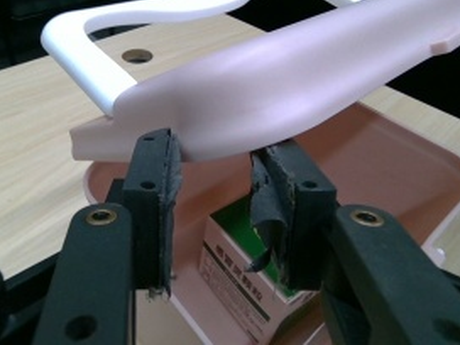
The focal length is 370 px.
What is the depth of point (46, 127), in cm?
44.0
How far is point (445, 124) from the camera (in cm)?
48.8
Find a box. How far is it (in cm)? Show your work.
Pixel: (261, 303)
Endpoints: (210, 217), (283, 322)
Size in pixels = sqrt((283 - 210)^2 + (322 - 217)^2) = 128 px
Physical size: about 7.9 cm
Depth = focal length * physical size / size in pixels = 370 * 7.9 / 128 = 22.8 cm
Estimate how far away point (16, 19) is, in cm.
121.0
